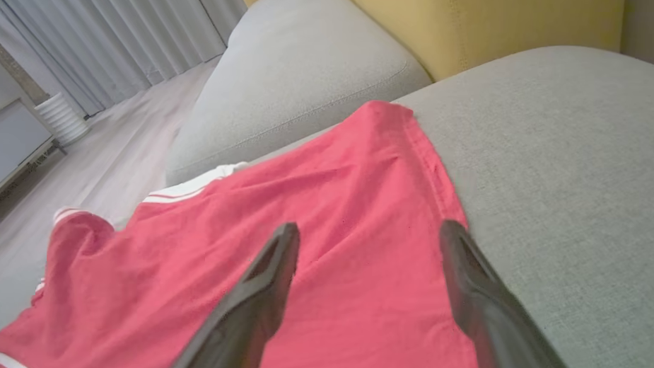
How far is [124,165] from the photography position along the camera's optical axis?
2.050 metres

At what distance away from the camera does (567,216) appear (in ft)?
0.697

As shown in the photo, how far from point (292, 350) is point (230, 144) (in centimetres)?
51.8

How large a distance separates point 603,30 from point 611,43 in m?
0.036

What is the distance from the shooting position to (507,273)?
20.1 centimetres

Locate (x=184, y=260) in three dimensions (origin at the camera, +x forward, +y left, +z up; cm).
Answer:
(31.3, 12.3, -6.7)

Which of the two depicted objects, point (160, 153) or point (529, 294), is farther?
point (160, 153)

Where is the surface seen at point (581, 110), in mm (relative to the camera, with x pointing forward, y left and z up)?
(290, -227, 67)

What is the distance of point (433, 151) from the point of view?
1.004ft

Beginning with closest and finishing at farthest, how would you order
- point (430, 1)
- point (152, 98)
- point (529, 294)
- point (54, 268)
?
1. point (529, 294)
2. point (54, 268)
3. point (430, 1)
4. point (152, 98)

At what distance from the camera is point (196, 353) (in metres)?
0.069

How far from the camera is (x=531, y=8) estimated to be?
0.504 meters

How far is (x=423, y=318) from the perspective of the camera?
0.197m

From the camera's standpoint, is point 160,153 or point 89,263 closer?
point 89,263

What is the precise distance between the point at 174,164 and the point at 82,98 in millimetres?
3853

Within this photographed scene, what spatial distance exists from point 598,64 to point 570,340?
33.1cm

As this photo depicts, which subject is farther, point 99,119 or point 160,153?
point 99,119

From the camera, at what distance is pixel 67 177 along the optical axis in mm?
2360

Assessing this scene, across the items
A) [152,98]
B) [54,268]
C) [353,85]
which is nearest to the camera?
[54,268]

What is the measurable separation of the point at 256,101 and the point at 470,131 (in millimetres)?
500

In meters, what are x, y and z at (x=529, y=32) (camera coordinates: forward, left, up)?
(0.524, -0.317, 0.237)

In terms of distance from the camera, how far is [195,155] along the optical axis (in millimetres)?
698

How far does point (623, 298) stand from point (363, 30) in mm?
830
